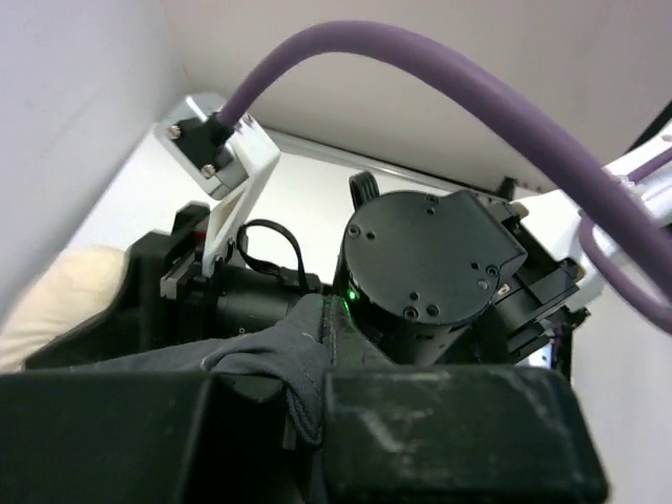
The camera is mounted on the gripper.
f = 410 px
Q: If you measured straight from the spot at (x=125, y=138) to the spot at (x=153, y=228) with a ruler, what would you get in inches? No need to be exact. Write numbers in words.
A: Eight inches.
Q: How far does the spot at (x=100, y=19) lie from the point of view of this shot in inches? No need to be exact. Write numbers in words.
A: Twenty-six inches.
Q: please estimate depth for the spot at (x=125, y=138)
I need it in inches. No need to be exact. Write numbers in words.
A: Thirty-one inches.
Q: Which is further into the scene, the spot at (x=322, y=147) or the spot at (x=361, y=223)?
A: The spot at (x=322, y=147).
